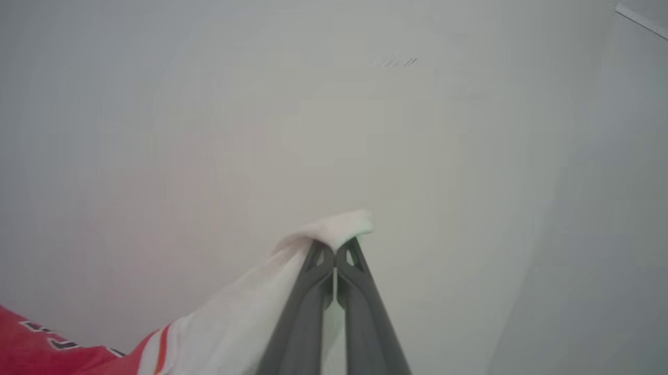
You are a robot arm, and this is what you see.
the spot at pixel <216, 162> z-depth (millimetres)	368
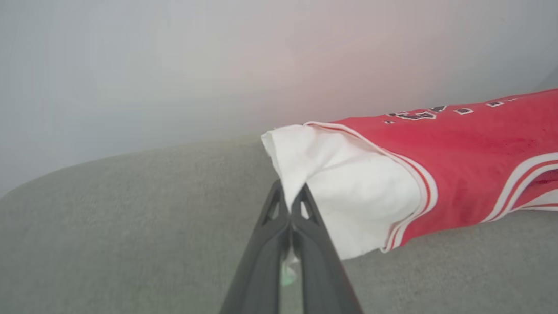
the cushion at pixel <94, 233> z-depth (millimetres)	224
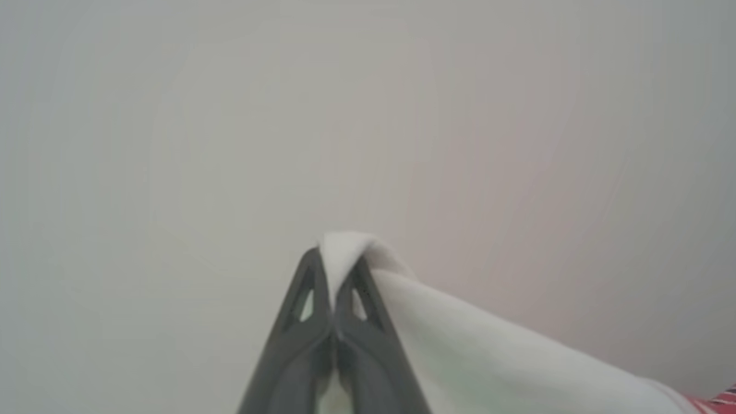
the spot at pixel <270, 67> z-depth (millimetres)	283
